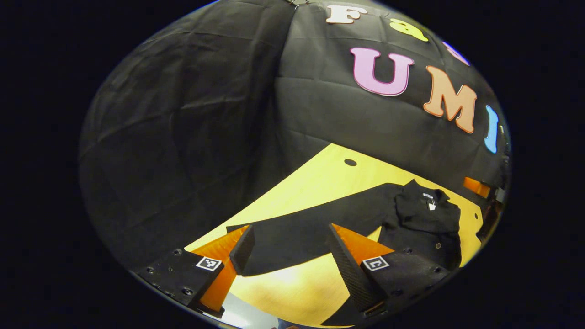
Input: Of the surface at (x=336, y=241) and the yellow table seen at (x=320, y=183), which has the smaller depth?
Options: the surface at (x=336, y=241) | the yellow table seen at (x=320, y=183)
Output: the surface at (x=336, y=241)
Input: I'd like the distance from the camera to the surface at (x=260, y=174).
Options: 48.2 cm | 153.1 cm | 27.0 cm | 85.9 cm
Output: 85.9 cm
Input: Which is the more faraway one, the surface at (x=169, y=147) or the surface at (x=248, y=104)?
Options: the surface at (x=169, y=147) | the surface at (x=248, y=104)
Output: the surface at (x=248, y=104)
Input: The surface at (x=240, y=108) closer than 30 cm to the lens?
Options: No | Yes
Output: No
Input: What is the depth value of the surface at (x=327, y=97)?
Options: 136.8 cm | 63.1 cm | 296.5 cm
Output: 63.1 cm
